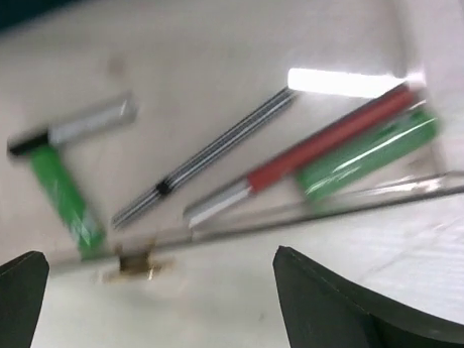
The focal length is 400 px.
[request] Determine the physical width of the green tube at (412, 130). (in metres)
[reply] 0.019 meters
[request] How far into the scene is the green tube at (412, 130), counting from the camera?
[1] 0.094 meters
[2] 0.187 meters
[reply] [2] 0.187 meters
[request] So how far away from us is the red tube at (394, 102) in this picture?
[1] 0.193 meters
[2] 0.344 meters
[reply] [1] 0.193 meters
